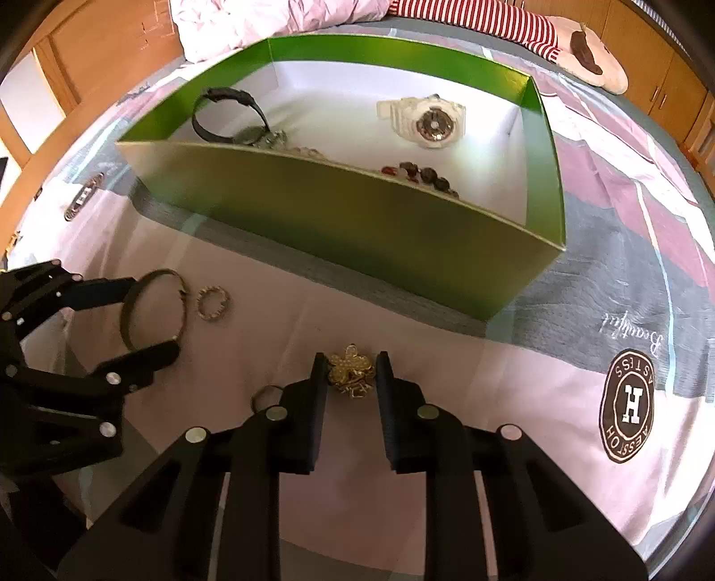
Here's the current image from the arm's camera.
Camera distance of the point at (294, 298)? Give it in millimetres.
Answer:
Estimated at 145 millimetres.
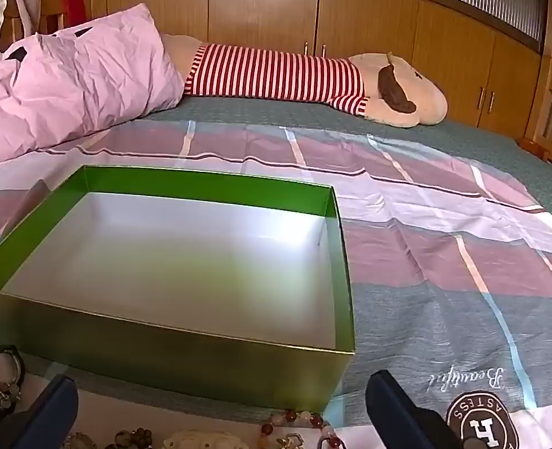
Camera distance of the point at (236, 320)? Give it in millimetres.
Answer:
Estimated at 277 millimetres.
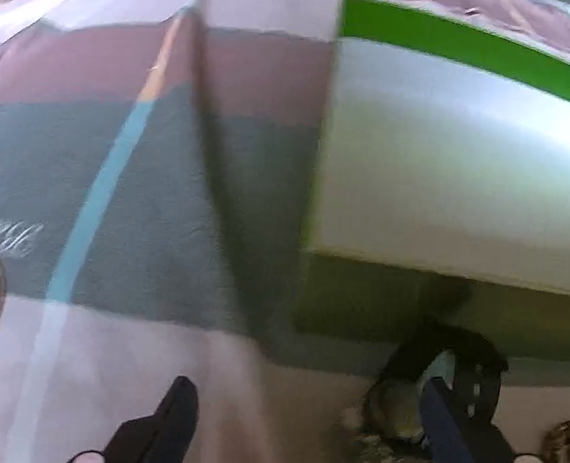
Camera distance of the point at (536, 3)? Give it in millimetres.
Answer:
Estimated at 493 millimetres.
